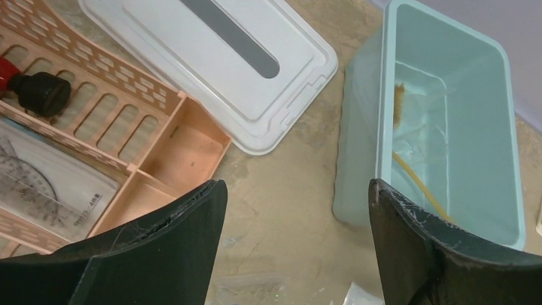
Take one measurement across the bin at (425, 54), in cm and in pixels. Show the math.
Actual size ≈ 22.9 cm
Opposite edges: (342, 111), (514, 128)
Apparent size = √((514 - 342)² + (128 - 111)²) = 173 px
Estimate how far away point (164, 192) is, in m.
0.34
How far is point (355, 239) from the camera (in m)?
0.45
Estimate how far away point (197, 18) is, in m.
0.41
